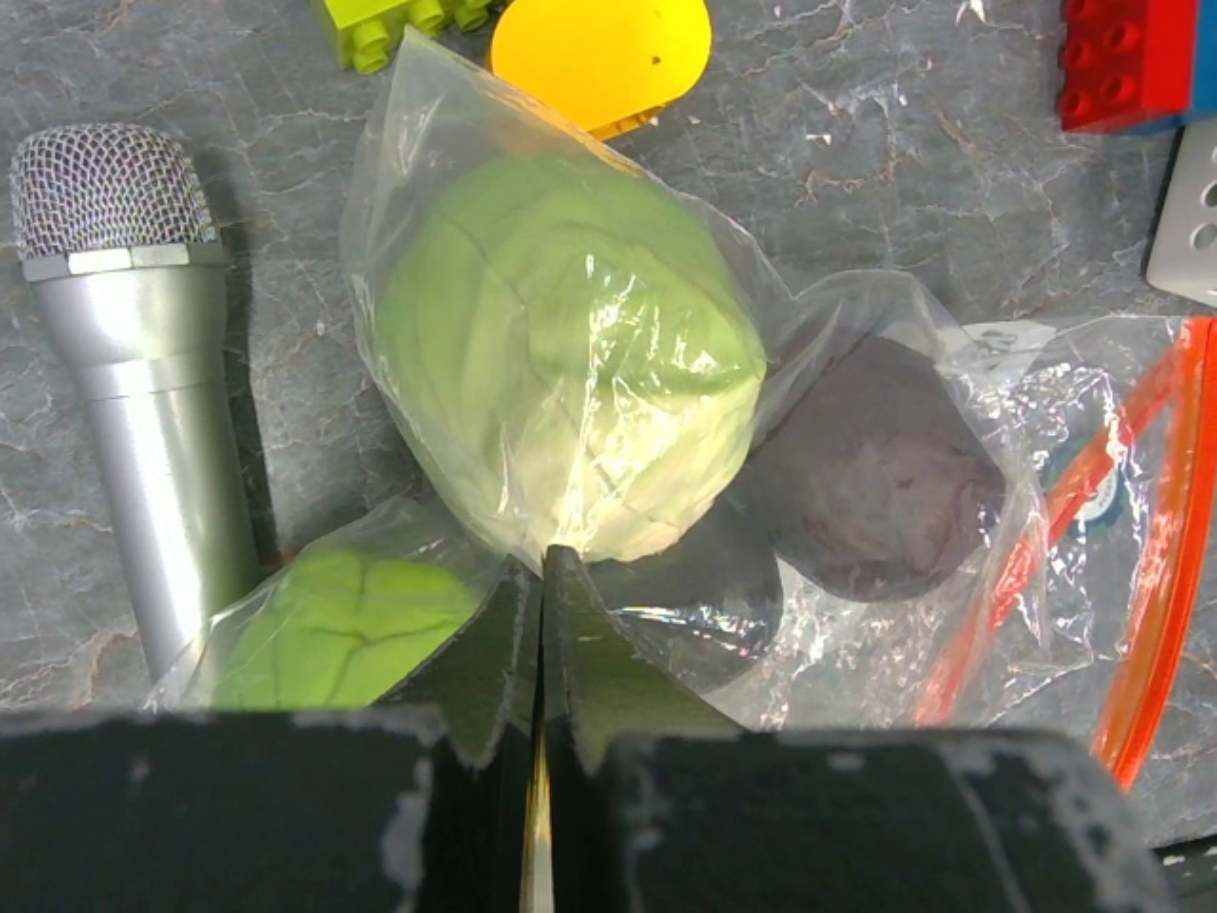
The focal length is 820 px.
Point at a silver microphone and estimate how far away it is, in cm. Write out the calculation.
Position in the image: (124, 261)
Edge pixels: (81, 127), (232, 602)
Size in pixels = sqrt((232 - 81)^2 + (602 - 127)^2) = 498 px
Real size ≈ 12.0 cm
Distance = focal length * real size / size in pixels = 820 * 12.0 / 498 = 19.8 cm
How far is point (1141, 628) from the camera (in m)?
0.328
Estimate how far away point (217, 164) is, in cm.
23.1
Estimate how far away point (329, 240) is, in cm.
24.0
